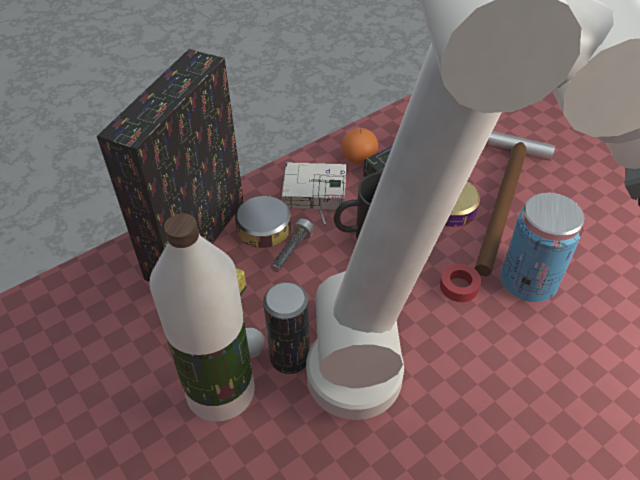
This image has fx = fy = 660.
Of the box near (175, 155) and the bottle near (203, 321), the lower depth value goes to the bottle.
The can near (263, 221) appears at a camera distance of 99.4 centimetres.
Between point (334, 179) and point (338, 330), the one that comes first in depth is point (338, 330).
The segment joining the can near (263, 221) and the bottle near (203, 321) has a length of 35.5 centimetres.
From the camera's viewpoint, the closer of point (221, 230) and point (223, 358) is point (223, 358).
